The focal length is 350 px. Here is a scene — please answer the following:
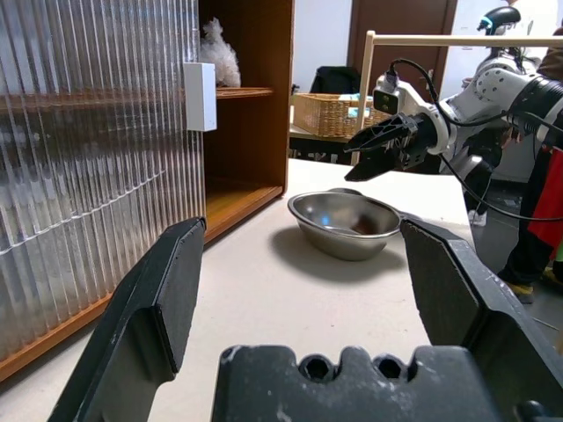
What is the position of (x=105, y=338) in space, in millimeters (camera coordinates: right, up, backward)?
(-33, -24, -63)

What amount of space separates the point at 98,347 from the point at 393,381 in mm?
53

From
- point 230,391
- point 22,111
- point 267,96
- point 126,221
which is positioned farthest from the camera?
point 267,96

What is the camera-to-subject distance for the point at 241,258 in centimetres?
38.4

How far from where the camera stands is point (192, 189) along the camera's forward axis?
0.357 m

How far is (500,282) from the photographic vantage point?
0.241ft

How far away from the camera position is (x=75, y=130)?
0.232 meters

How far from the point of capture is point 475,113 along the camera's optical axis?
442mm

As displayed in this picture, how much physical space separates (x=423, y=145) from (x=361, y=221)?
13.2 centimetres

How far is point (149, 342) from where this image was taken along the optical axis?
0.071 metres

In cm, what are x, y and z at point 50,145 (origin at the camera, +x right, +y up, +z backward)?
(-14.9, 4.3, -21.9)

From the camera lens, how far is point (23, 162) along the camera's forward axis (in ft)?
0.678

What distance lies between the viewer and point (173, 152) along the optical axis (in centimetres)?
32.3

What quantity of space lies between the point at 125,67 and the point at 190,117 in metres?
0.076

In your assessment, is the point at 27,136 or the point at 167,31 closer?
the point at 27,136

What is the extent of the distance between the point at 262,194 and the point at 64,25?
337 millimetres

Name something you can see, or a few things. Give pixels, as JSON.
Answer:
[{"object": "wicker basket", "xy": [330, 112]}]

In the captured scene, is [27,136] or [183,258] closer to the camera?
[183,258]
